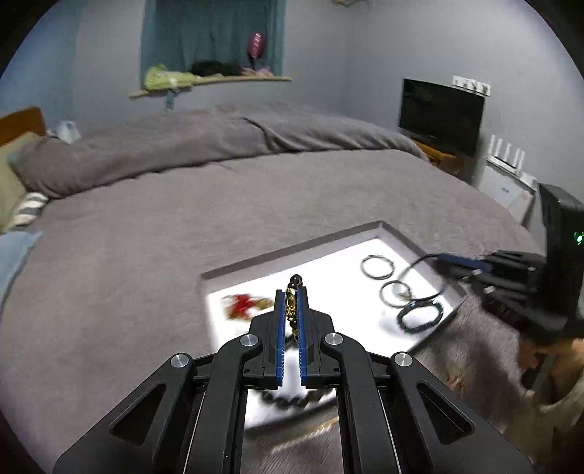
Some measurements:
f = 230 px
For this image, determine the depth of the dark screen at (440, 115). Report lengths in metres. around 1.142 metres
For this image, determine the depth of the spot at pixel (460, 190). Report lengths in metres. around 0.588 metres
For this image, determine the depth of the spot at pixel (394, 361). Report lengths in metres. around 0.063 metres
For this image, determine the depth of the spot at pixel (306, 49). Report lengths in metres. around 1.760 metres
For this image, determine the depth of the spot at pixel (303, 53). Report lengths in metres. around 1.787 metres
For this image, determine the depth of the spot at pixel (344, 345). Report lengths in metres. around 0.073 metres
